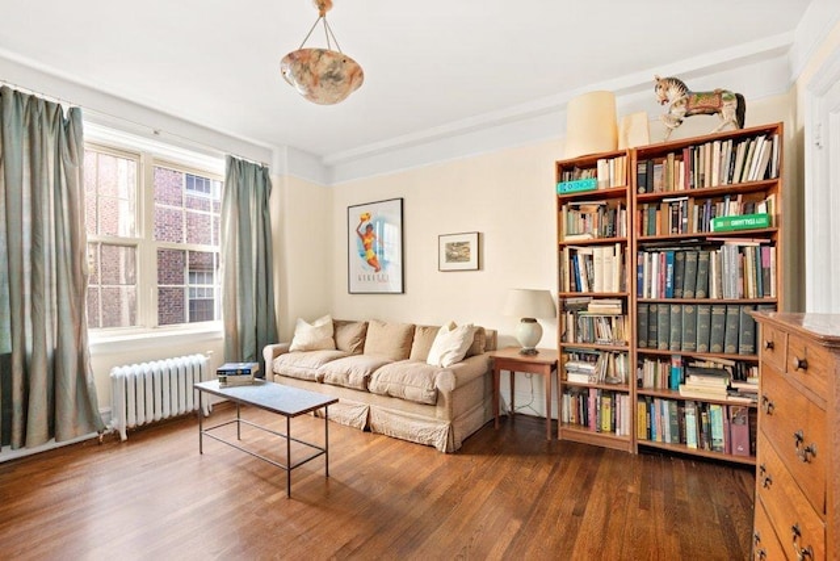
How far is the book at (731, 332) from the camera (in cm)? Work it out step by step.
Opposite edges: (733, 305), (730, 354)
True span ≈ 30.3 cm
Span in the image = √((733 − 730)² + (354 − 305)²) = 49 px
Focal length ≈ 390 px
Distance = focal length × true span ÷ span in the image = 390 × 30.3 ÷ 49 = 241.2 cm
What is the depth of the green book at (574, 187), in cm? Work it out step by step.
Opposite edges: (556, 188), (597, 183)
True span ≈ 30.8 cm
Span in the image = √((597 − 556)² + (188 − 183)²) = 41 px
Distance = focal length × true span ÷ span in the image = 390 × 30.8 ÷ 41 = 293.0 cm
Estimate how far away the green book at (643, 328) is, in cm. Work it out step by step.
Opposite edges: (643, 303), (642, 347)
True span ≈ 30.3 cm
Span in the image = √((643 − 642)² + (347 − 303)²) = 44 px
Distance = focal length × true span ÷ span in the image = 390 × 30.3 ÷ 44 = 268.6 cm
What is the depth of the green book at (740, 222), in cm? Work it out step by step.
Opposite edges: (710, 225), (771, 219)
True span ≈ 37.2 cm
Span in the image = √((771 − 710)² + (225 − 219)²) = 61 px
Distance = focal length × true span ÷ span in the image = 390 × 37.2 ÷ 61 = 237.8 cm
